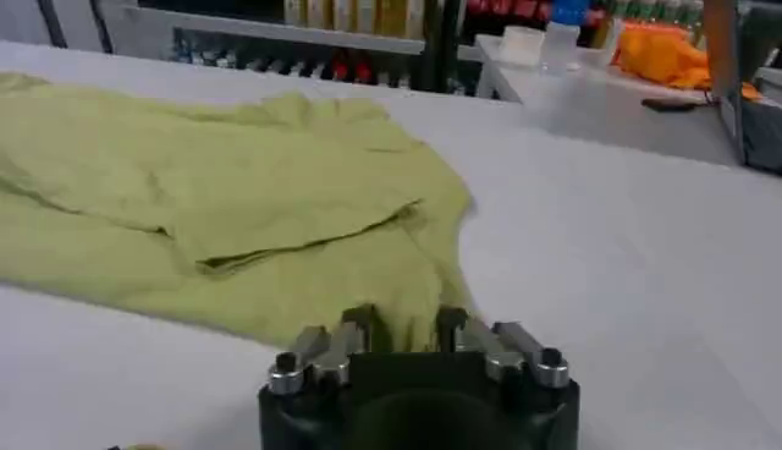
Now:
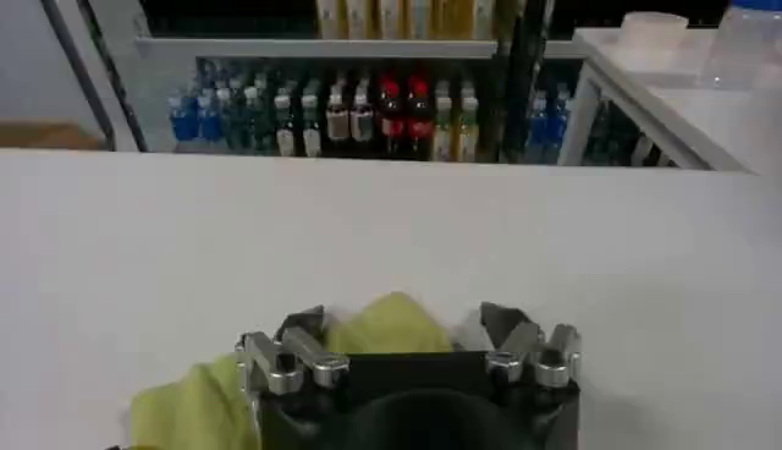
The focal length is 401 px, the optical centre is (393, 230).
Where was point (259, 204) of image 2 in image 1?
[232, 85]
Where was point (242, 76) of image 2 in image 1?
[215, 50]
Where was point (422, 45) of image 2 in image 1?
[367, 39]
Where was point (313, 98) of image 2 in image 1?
[276, 73]
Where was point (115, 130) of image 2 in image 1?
hidden
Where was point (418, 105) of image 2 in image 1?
hidden
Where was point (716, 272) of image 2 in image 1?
[472, 128]
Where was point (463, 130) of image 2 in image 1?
hidden
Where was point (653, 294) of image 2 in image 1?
[434, 130]
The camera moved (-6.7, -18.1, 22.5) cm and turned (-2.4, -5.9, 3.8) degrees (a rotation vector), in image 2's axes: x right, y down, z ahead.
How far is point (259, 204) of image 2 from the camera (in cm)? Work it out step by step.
In image 1: (232, 85)
Lens distortion: small
With the camera's turn undone = (232, 85) rotated by (2.4, 5.9, -3.8) degrees = (267, 81)
Shift in y = 81 − 204 = -123 px
Pixels from centre = 81 − 230 = -149 px
Depth = (focal length × move down − pixels from centre × move ahead) ÷ shift = (401 × (-18.1) − (-149) × 22.5) ÷ (-123) = (-7258.1 − (-3352.5)) ÷ (-123) = -3905.6 ÷ (-123) = 31.8 cm
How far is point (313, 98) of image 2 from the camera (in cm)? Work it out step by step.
In image 1: (276, 73)
Lens distortion: small
With the camera's turn undone = (276, 73) rotated by (2.4, 5.9, -3.8) degrees = (308, 64)
Shift in y = 64 − 98 = -34 px
Pixels from centre = 64 − 230 = -166 px
Depth = (focal length × move down − pixels from centre × move ahead) ÷ shift = (401 × (-18.1) − (-166) × 22.5) ÷ (-34) = (-7258.1 − (-3735)) ÷ (-34) = -3523.1 ÷ (-34) = 103.6 cm
